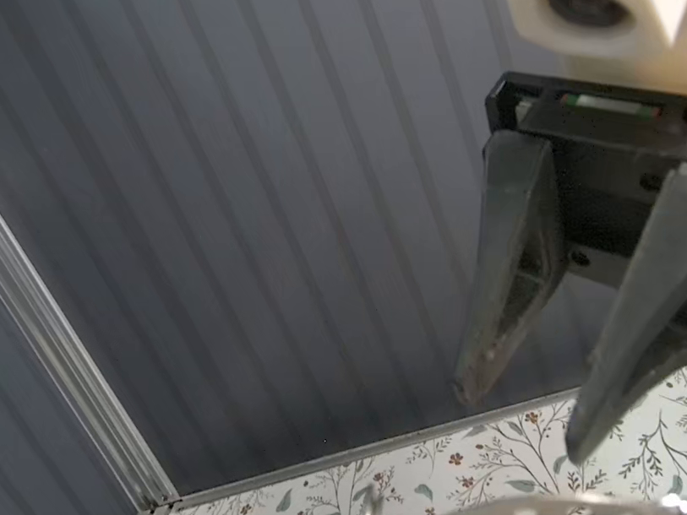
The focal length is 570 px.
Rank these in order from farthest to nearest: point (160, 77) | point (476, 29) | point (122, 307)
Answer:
point (122, 307)
point (160, 77)
point (476, 29)

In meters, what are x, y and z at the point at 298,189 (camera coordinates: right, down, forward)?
(-0.049, -0.072, 0.644)

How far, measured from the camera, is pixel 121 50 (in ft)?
1.98

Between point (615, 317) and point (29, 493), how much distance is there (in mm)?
719

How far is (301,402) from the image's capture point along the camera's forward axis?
2.505 ft

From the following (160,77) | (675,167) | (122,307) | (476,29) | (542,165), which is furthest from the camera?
(122,307)

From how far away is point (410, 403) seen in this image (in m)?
0.75

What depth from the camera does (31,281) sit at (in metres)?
0.72

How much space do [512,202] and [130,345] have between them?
2.229ft

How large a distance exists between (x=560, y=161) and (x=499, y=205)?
0.085 ft

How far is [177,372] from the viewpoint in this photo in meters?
0.77

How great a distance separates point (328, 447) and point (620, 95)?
2.263 ft

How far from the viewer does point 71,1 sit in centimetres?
58.9

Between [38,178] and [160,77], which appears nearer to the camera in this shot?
[160,77]

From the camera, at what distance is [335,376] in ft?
2.43

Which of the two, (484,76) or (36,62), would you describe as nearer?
(484,76)

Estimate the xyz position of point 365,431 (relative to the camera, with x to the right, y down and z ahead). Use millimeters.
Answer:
(31, 218, 773)

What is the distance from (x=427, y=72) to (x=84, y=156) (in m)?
0.40

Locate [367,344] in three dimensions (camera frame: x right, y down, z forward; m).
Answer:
(0.031, 0.101, 0.717)

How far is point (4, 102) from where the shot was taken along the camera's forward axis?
64.3cm

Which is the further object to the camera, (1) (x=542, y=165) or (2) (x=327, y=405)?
(2) (x=327, y=405)

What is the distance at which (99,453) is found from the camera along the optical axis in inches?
31.16

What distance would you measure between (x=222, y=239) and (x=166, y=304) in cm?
11.7
